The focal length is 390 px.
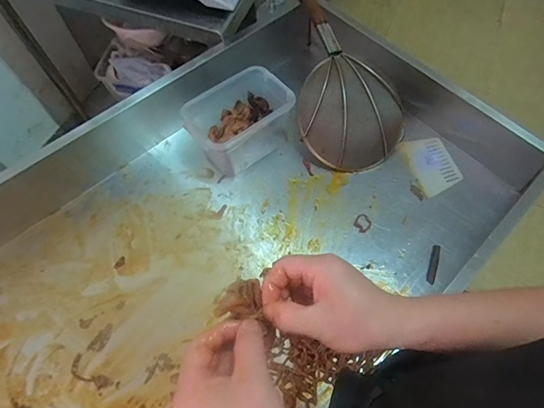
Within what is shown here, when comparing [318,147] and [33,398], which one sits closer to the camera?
[33,398]

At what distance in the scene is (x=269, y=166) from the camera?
990 mm

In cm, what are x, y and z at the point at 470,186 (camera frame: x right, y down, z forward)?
(48.5, -4.3, 90.6)

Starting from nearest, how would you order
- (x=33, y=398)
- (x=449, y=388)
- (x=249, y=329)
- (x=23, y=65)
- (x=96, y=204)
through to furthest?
1. (x=449, y=388)
2. (x=249, y=329)
3. (x=33, y=398)
4. (x=96, y=204)
5. (x=23, y=65)

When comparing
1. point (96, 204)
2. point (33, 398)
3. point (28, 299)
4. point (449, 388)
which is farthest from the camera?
point (96, 204)

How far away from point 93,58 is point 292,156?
1060 millimetres

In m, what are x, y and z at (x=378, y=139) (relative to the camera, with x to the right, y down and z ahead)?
(0.255, -0.153, 0.912)

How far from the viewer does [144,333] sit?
82.0cm

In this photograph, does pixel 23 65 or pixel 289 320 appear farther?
pixel 23 65

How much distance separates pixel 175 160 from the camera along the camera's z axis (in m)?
1.000

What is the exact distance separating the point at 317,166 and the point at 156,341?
1.707 feet

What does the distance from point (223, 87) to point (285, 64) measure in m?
0.251

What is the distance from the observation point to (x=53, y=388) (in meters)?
0.769

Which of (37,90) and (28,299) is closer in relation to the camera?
(28,299)

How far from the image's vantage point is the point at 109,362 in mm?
791

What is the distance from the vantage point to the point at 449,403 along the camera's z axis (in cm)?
26.1

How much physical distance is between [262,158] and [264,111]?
0.115 meters

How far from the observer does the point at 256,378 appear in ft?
0.958

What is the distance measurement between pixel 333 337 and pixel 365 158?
67.6 centimetres

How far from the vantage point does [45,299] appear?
846 mm

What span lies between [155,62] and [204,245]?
0.854 meters

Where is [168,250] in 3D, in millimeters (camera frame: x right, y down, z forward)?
(-220, 101, 901)

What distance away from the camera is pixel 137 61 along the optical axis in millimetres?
1400
